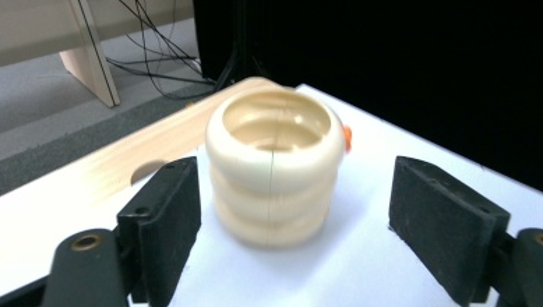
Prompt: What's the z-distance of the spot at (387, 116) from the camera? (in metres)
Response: Somewhere near 1.097 metres.

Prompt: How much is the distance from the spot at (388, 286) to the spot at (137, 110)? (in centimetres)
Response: That's roughly 161.7 centimetres.

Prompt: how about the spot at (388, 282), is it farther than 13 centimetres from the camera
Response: Yes.

